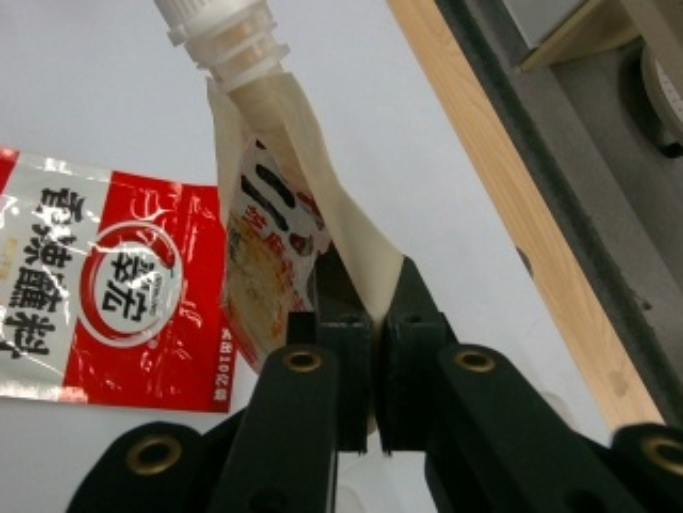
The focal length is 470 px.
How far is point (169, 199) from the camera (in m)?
0.333
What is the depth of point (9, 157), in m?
0.303
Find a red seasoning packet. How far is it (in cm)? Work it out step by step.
Position in the image: (45, 259)
Endpoints: (42, 397), (63, 161)
Apparent size = √((63 - 42)² + (397 - 161)²) = 237 px
Real size ≈ 15.5 cm
Depth = focal length · real size / apparent size = 470 · 15.5 / 237 = 30.7 cm
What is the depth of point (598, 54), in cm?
163.2
